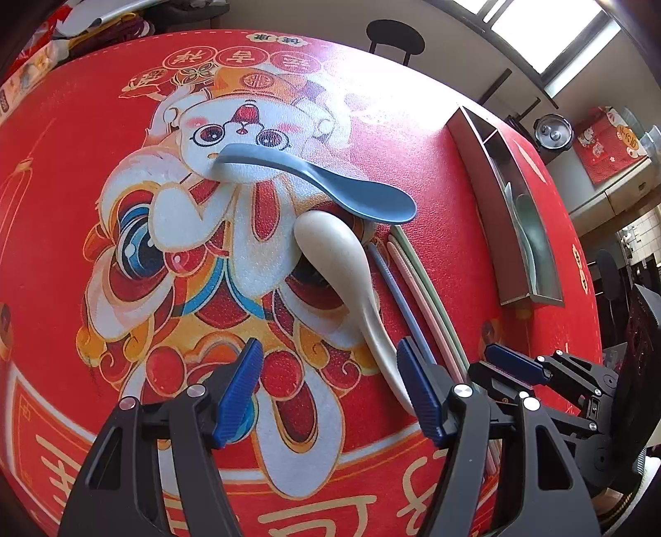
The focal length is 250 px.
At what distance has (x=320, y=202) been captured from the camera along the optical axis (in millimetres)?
175

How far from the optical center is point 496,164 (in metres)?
0.295

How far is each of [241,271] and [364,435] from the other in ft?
0.405

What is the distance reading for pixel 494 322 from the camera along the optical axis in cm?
19.3

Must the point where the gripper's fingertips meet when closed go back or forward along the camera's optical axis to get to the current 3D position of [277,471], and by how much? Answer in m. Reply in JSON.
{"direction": "back", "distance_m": 0.022}

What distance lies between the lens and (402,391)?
5.41 inches

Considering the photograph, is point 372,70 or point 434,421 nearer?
point 434,421

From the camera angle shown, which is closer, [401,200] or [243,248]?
[243,248]

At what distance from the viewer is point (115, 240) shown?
0.395 ft

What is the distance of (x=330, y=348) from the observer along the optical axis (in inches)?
5.65

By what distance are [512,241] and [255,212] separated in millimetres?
221

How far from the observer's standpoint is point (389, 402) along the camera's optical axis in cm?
14.2

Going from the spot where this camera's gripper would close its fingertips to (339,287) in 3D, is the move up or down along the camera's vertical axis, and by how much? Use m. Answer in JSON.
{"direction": "up", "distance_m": 0.028}

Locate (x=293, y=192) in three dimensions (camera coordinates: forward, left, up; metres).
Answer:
(0.171, 0.024, 0.058)

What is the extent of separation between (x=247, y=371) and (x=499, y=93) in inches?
66.55

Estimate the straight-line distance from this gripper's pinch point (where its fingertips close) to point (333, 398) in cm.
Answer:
3.6

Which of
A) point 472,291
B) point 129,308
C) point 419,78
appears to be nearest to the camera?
point 129,308

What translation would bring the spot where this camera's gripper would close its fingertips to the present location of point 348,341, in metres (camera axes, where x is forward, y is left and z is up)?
(0.018, -0.012, -0.005)

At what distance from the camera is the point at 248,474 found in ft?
0.339

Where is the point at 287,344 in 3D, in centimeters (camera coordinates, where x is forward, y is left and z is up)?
(13.7, 2.3, -3.8)

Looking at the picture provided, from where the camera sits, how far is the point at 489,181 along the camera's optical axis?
220 mm

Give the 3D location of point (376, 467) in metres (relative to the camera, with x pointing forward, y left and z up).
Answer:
(0.124, -0.030, -0.121)

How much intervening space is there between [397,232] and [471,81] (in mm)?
1425

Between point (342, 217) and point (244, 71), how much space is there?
0.223 meters

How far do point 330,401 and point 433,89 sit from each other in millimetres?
499

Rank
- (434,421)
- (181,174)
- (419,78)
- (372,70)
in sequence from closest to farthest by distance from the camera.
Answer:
(434,421), (181,174), (372,70), (419,78)

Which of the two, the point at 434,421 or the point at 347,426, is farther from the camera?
the point at 347,426
